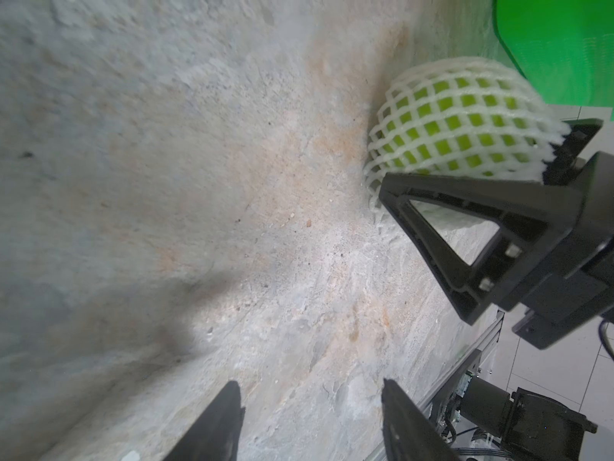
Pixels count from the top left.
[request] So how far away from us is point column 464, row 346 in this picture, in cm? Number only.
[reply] 40.7
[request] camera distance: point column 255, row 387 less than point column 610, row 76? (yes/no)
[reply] Yes
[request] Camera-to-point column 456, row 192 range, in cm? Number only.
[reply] 11.7
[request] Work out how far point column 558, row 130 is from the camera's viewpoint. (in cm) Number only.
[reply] 12.5
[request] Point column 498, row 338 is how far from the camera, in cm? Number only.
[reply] 60.5
